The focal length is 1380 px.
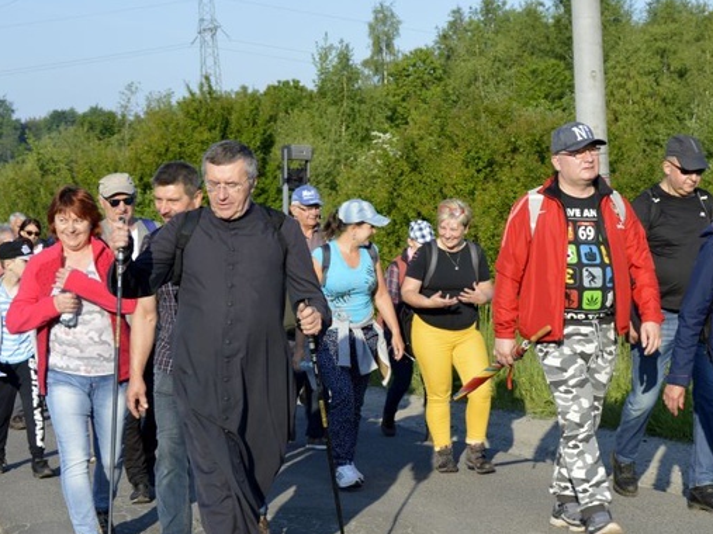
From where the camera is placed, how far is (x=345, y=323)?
9.59m

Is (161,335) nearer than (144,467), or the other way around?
(161,335)

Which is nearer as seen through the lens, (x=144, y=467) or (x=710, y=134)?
(x=144, y=467)

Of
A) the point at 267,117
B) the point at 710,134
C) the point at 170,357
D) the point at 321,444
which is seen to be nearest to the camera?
the point at 170,357

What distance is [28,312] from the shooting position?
716 centimetres

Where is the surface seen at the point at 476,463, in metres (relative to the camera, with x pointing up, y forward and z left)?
(-1.33, 9.36, -0.81)

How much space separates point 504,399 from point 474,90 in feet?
196

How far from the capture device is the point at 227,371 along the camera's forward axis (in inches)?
238

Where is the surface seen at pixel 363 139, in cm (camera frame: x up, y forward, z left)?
(577, 6281, -32)

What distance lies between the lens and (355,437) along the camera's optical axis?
9.25m

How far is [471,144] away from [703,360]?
1453 centimetres

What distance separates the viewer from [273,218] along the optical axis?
627cm

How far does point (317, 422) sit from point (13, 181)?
4111cm

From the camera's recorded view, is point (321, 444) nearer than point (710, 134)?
Yes

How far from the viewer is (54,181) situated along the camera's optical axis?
1943 inches

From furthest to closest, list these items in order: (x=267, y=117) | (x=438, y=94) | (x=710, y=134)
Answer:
(x=438, y=94), (x=710, y=134), (x=267, y=117)

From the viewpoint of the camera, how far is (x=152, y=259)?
20.6 ft

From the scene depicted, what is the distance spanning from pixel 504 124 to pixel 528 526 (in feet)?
50.3

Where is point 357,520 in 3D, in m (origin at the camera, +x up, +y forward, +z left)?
(-1.48, 8.02, -0.01)

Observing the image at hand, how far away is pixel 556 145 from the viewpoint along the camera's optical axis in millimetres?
7184

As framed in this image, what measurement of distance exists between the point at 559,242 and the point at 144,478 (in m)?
3.40

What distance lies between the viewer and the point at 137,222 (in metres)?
8.43

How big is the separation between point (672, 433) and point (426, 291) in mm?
2145
